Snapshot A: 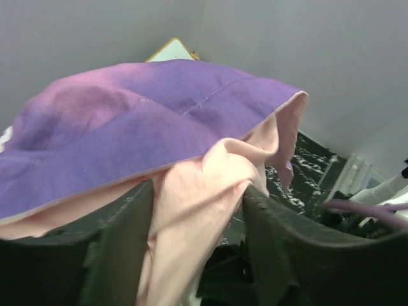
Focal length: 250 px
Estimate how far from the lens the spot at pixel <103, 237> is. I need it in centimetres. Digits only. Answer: 7.3
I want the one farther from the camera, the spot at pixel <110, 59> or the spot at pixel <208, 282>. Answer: spot at pixel <110, 59>
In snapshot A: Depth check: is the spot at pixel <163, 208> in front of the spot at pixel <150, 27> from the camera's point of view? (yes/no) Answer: yes
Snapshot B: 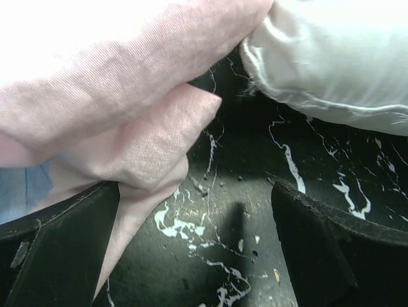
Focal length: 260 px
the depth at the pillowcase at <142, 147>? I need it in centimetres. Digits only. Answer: 11.3
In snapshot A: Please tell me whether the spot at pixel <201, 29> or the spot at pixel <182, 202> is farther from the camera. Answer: spot at pixel <201, 29>
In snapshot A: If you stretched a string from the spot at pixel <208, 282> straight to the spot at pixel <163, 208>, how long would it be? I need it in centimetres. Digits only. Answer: 10.4
